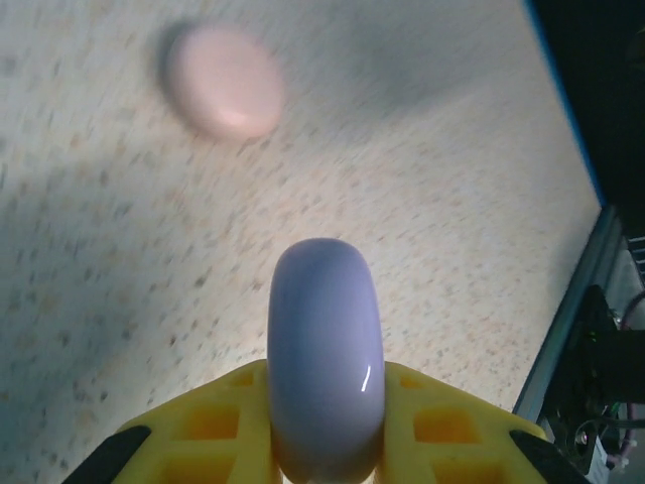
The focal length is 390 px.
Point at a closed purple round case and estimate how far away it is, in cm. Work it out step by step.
Pixel: (325, 353)
Endpoints: (267, 360), (383, 360)
Size in the image = 383 - 267 = 116 px
Actual size ≈ 1.9 cm
Distance = focal length * actual size / size in the image = 390 * 1.9 / 116 = 6.4 cm
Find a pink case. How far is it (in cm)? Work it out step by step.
Pixel: (227, 82)
Endpoints: (164, 76), (283, 88)
Size in the image = sqrt((283 - 164)^2 + (88 - 76)^2) = 120 px
Actual size ≈ 4.7 cm
Distance = focal length * actual size / size in the image = 390 * 4.7 / 120 = 15.3 cm
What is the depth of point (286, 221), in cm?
17.9
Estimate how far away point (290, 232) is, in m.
0.178
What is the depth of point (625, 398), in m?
0.333
